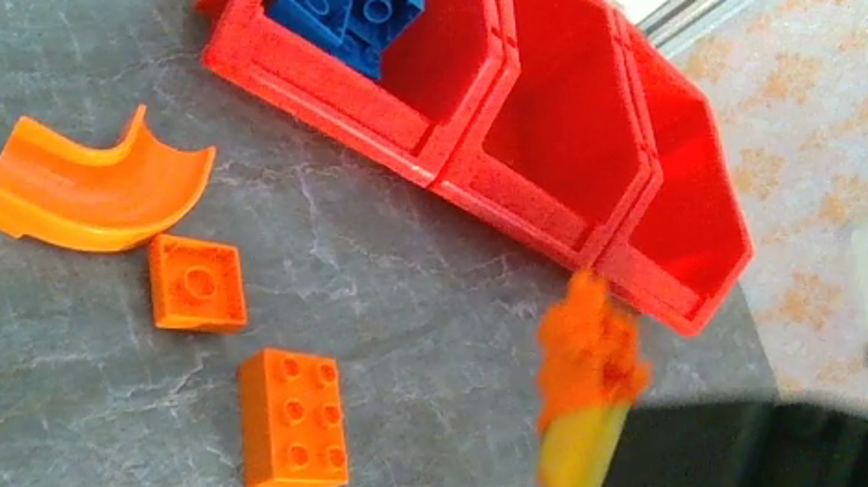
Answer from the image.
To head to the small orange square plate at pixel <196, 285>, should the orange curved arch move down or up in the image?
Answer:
down
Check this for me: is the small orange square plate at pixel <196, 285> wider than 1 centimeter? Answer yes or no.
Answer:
yes
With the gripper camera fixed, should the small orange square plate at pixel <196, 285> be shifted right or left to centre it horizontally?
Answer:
right
